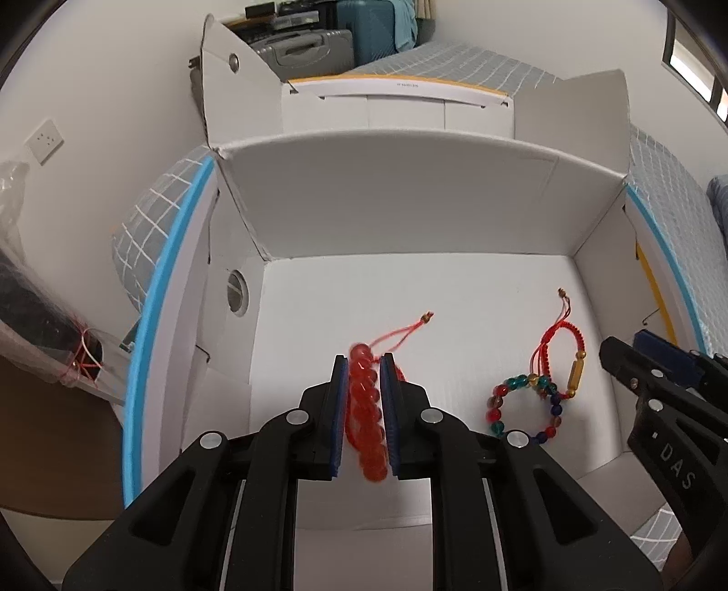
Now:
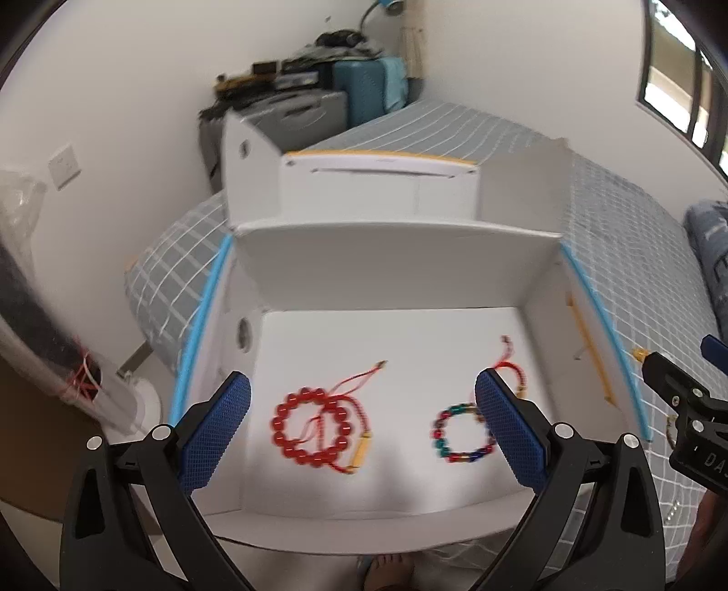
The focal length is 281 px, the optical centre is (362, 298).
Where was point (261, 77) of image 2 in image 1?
[256, 19]
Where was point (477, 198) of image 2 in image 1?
[512, 132]
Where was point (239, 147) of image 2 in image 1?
[227, 61]
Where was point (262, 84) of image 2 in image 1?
[258, 26]
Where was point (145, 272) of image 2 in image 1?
[130, 231]
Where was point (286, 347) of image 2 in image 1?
[295, 304]
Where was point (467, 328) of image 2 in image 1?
[520, 277]
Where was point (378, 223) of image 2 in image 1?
[419, 131]
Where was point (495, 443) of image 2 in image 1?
[560, 424]
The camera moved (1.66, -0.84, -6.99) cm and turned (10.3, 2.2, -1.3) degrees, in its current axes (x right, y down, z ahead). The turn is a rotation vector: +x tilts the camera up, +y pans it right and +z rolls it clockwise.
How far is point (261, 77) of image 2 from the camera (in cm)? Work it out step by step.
Match in image 1: (256, 19)
Lens distortion: too large to triangulate
Estimated depth ≈ 61.8 cm
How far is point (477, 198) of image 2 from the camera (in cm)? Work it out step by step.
Match in image 1: (512, 132)
Lens distortion: too large to triangulate
Estimated depth ≈ 44.3 cm
